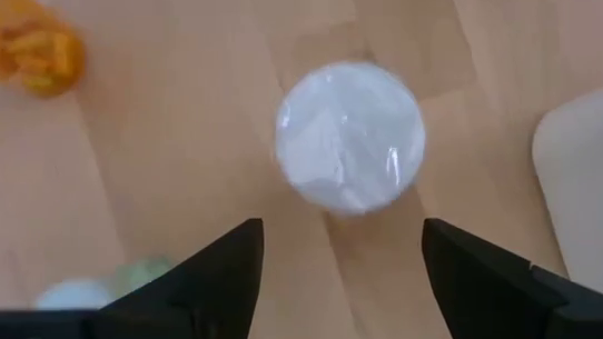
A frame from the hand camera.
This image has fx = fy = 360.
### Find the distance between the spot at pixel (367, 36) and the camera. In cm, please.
It's 17.7 cm away.

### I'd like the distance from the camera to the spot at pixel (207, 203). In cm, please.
The depth is 17.0 cm.

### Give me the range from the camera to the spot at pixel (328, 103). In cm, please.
About 10.7 cm.

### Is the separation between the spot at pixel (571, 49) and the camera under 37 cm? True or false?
True

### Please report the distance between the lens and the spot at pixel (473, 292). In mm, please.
Roughly 77 mm.

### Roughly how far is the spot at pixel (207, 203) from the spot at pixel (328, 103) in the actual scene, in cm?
Straight line: 8.9 cm.

